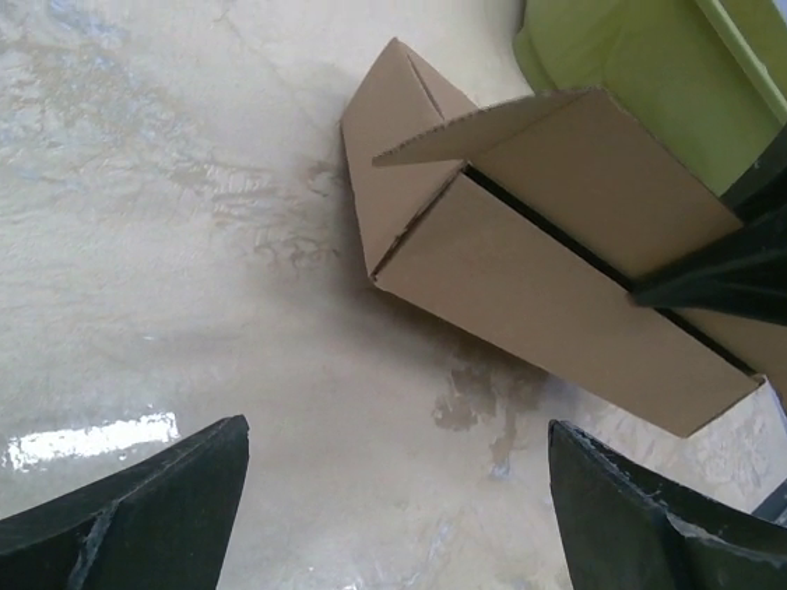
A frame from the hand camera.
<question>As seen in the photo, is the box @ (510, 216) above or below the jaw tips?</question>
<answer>above</answer>
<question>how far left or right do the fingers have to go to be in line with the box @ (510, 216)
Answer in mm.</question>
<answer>43 mm to the right</answer>
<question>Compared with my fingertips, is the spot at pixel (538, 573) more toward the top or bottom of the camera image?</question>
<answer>bottom</answer>
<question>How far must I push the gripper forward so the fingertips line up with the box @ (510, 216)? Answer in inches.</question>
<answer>4.0 in</answer>
